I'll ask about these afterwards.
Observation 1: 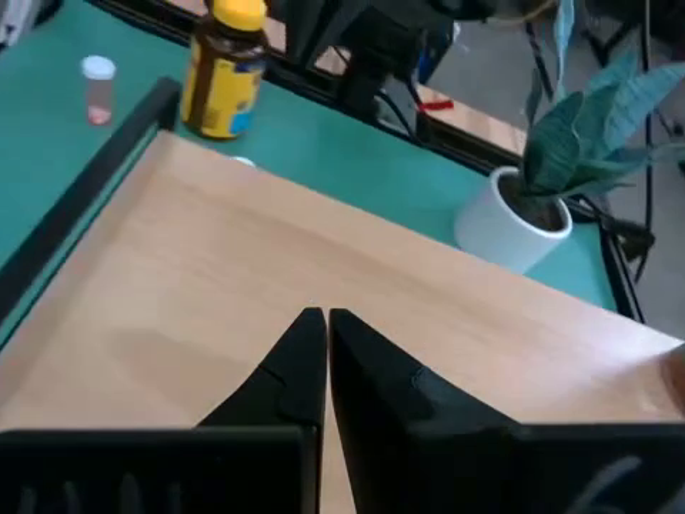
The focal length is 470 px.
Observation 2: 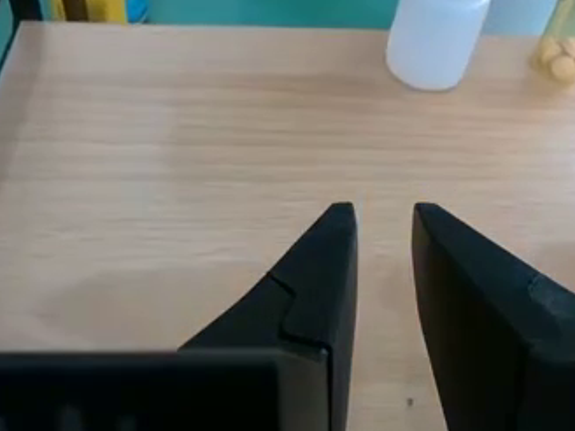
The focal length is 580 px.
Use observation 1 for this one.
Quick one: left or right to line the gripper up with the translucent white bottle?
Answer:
left
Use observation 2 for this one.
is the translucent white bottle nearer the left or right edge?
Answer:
right
